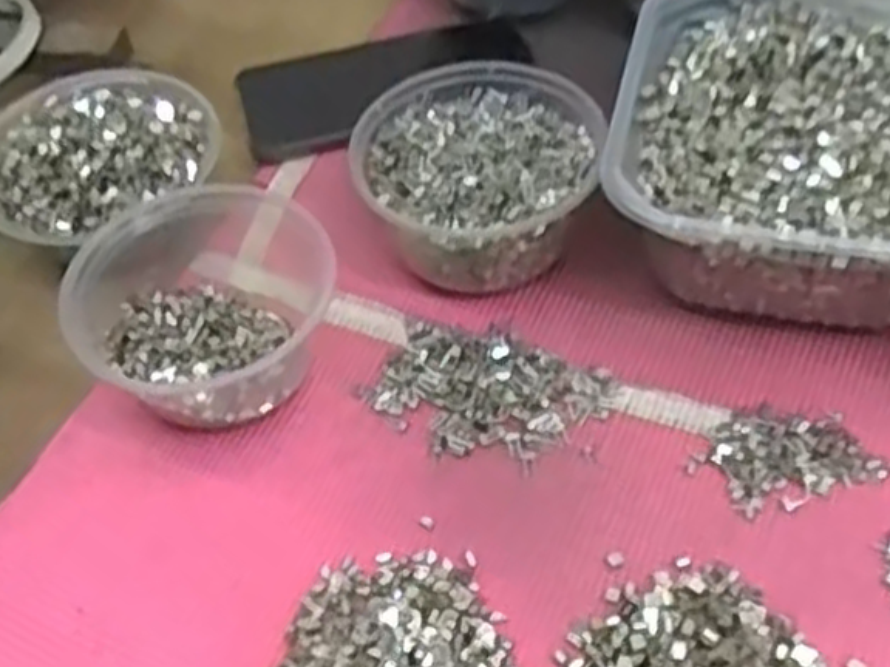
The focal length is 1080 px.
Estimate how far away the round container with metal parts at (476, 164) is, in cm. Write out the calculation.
Edges: (348, 172), (598, 172)
Real size: about 12.0 cm
Apparent size = 598 - 348 = 250 px
Distance from the camera = focal length * real size / apparent size = 1080 * 12.0 / 250 = 51.8 cm
